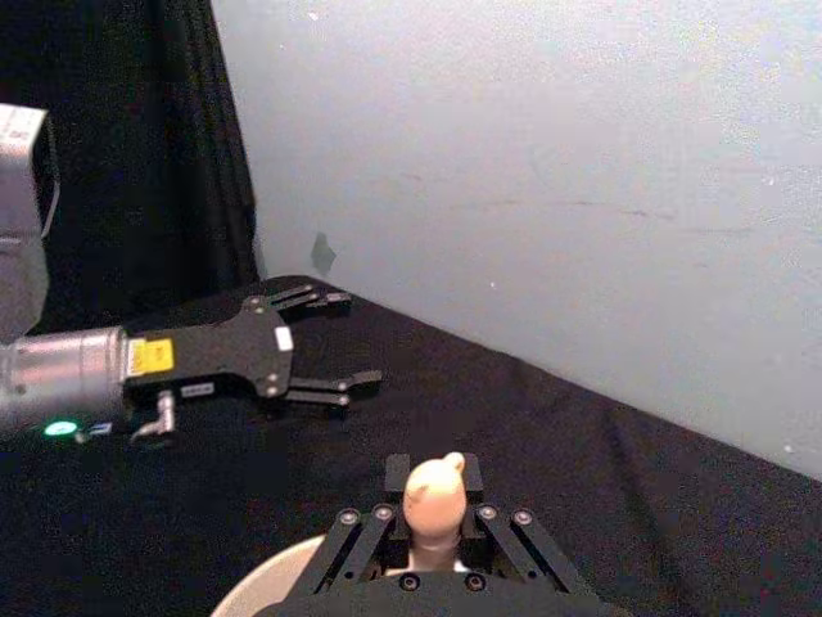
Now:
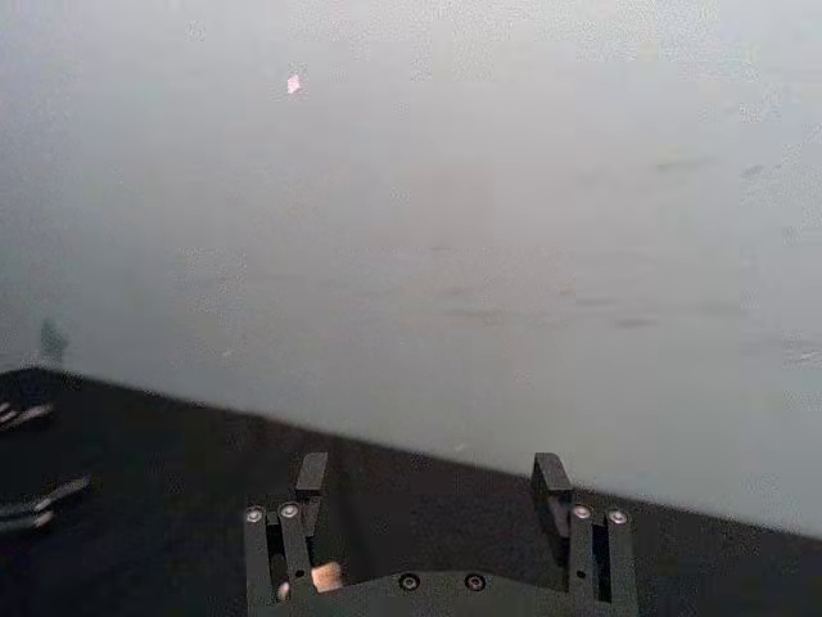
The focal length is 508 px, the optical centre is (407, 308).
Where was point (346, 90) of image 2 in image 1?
out of view
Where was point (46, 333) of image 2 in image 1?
[318, 246]
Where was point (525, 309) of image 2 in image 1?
out of view
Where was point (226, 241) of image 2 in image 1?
[518, 156]
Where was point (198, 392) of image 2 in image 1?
[451, 321]
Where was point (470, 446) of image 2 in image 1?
[802, 442]
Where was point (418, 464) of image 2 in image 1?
[719, 447]
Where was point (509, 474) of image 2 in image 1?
out of view
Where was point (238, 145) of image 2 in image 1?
[556, 40]
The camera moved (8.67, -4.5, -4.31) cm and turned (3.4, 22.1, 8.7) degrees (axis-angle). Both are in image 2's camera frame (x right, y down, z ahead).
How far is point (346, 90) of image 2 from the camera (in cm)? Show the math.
Match in image 1: out of view, so can't triangulate
Depth ~ 42.4 cm
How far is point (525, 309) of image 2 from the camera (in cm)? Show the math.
Match in image 1: out of view, so can't triangulate
Depth ~ 43.2 cm
